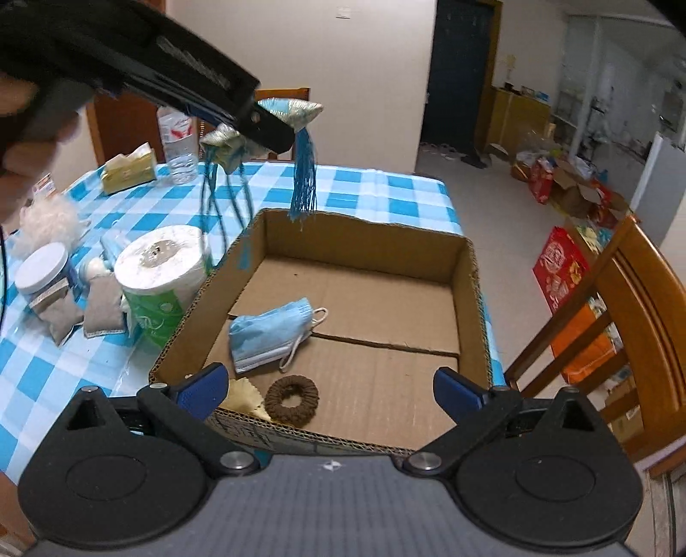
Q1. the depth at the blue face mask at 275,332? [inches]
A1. Somewhere near 10.9 inches.

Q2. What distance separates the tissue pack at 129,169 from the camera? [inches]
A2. Looks like 22.2 inches.

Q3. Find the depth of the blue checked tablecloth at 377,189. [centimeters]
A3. Depth: 58.2 centimeters.

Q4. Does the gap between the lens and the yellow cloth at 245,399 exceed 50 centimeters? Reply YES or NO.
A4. NO

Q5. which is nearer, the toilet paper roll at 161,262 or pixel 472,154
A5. The toilet paper roll at 161,262 sits closer.

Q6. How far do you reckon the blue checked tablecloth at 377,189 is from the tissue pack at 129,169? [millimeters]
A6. Looks like 541 millimeters.

